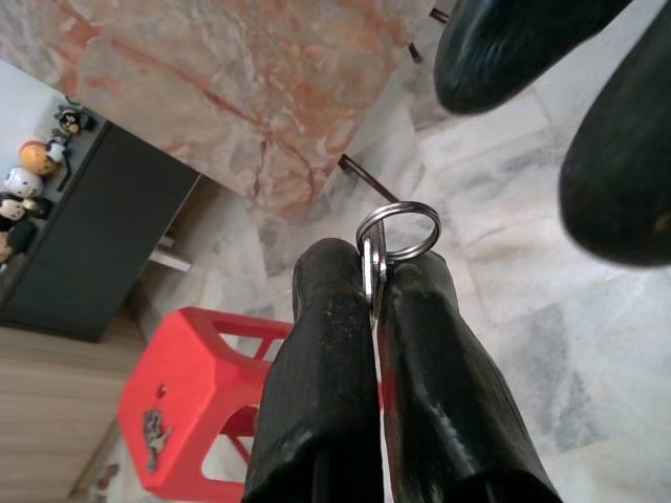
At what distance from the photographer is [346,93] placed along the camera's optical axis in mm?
999

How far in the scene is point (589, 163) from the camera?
8.3 centimetres

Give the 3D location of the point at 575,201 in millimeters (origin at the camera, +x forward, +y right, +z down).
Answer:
(86, 48, -10)

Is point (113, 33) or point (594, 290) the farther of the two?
point (594, 290)

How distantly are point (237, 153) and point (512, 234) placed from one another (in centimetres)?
63.5

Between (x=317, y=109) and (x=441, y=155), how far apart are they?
397mm

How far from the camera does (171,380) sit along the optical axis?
0.820 metres

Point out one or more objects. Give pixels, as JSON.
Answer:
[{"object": "silver key ring", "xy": [396, 227]}]

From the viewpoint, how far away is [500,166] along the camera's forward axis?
104.9cm

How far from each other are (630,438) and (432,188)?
702 millimetres

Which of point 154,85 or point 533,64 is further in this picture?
point 154,85

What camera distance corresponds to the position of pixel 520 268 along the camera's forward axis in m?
0.930

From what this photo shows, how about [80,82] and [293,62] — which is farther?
[293,62]

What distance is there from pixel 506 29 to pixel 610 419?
33.51 inches

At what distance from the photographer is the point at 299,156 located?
3.260 feet

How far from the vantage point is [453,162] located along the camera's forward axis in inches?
45.03

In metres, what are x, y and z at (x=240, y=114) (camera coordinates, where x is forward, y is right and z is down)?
(0.880, -0.203, -0.282)

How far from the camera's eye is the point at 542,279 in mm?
893
